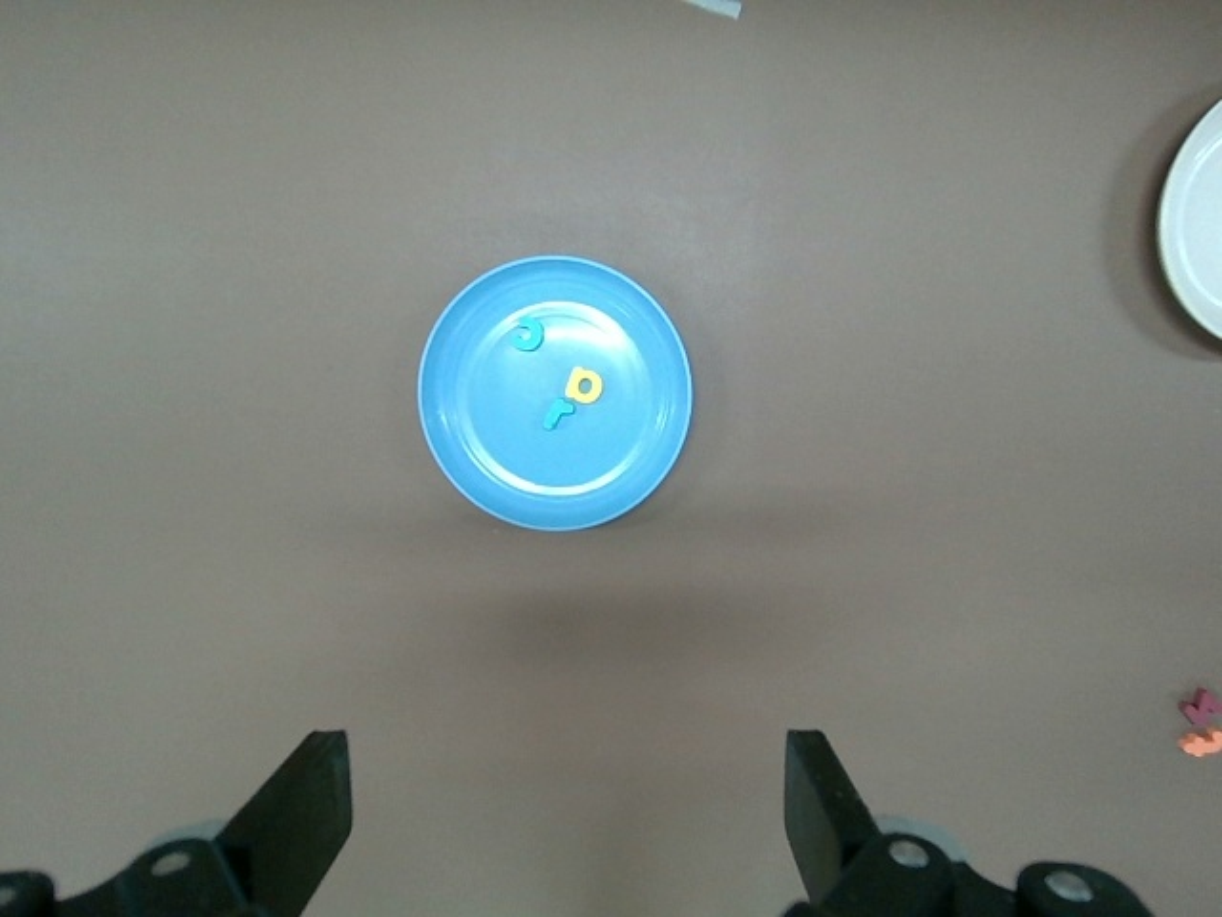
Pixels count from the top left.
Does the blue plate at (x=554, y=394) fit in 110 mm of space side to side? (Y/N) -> N
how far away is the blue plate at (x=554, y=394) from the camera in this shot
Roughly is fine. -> Approx. 0.55 m
